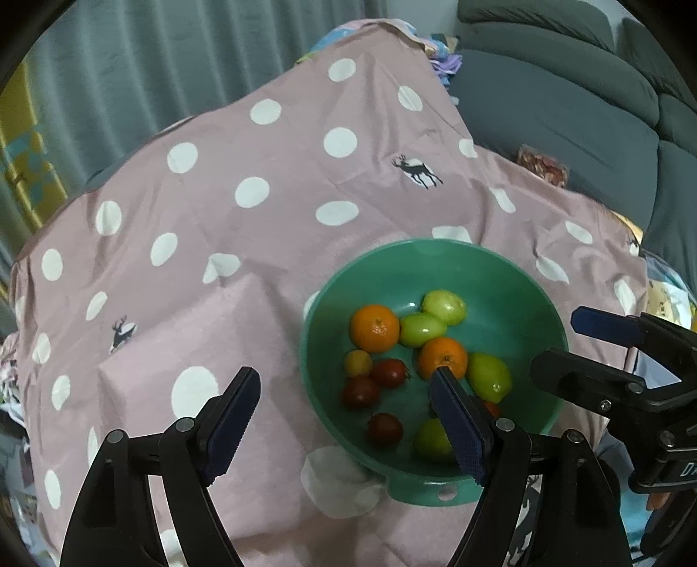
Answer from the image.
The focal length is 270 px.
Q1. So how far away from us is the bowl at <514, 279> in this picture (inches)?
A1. 8.1 inches from the camera.

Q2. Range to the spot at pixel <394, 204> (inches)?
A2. The depth is 16.2 inches.

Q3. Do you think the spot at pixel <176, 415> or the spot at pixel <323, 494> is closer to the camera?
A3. The spot at pixel <323, 494>, it seems.

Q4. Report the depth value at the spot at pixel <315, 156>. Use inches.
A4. Estimated at 18.7 inches.

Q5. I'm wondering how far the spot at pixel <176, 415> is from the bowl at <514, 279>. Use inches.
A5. Around 14.5 inches.

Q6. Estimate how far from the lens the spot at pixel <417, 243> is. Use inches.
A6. Approximately 9.5 inches.

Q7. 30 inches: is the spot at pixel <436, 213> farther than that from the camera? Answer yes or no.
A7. no

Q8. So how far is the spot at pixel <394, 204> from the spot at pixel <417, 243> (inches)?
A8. Around 7.8 inches.

